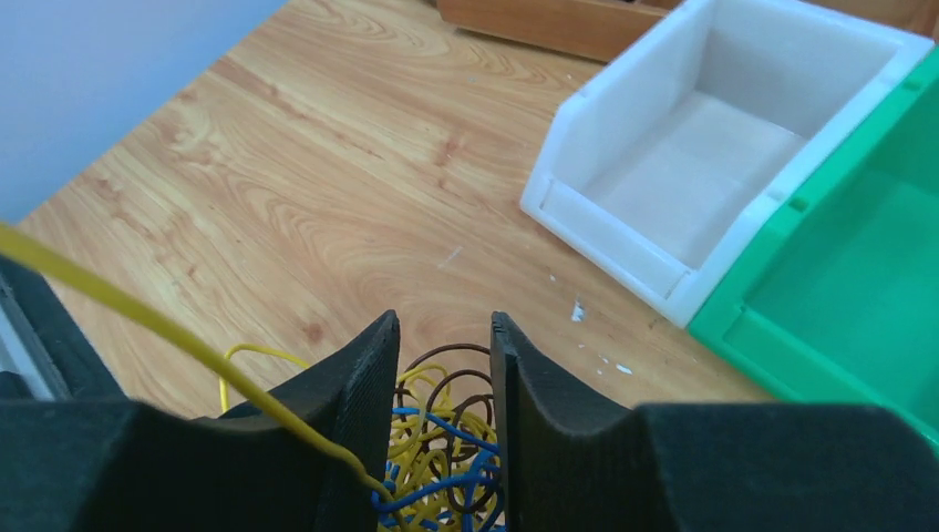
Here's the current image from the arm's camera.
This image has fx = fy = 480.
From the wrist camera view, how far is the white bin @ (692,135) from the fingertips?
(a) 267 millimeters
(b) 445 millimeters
a
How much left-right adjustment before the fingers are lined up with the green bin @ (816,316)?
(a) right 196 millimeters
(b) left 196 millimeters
a
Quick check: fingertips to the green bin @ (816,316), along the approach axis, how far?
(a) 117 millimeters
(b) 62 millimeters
b
